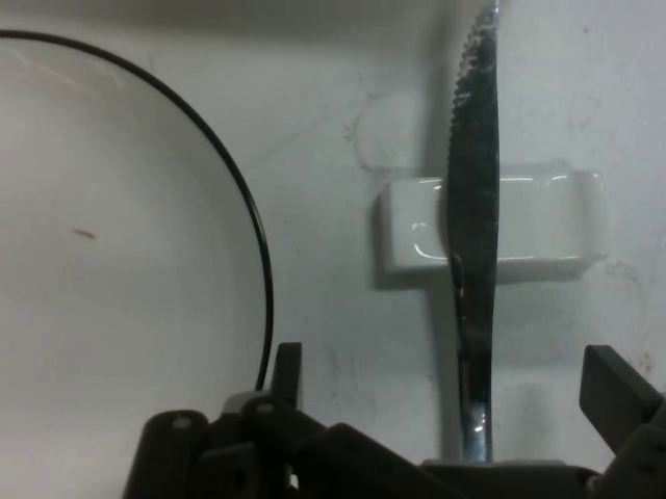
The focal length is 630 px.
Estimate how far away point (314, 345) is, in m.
0.229
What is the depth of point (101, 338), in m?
0.228
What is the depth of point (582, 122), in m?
0.243
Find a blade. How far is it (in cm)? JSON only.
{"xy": [472, 184], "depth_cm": 21.7}
